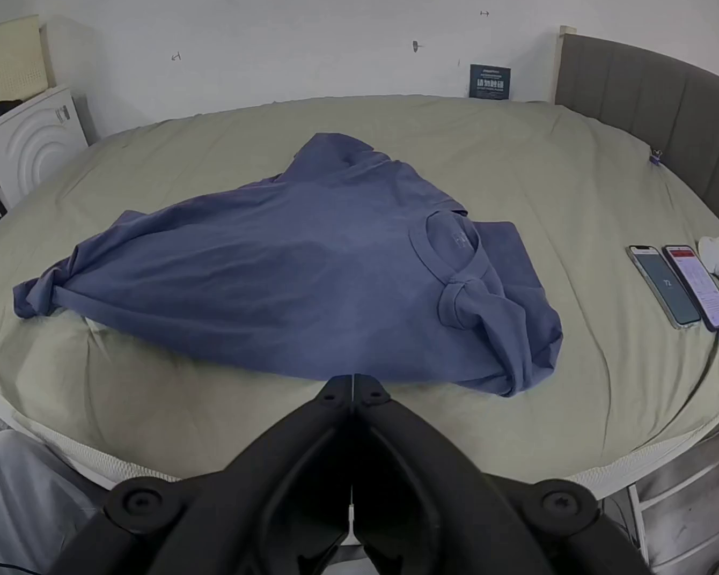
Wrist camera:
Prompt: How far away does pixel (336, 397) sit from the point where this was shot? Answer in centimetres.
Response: About 9.6 cm from the camera.

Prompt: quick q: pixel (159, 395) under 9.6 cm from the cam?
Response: No

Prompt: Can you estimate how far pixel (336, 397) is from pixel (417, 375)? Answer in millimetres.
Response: Just about 143 mm.

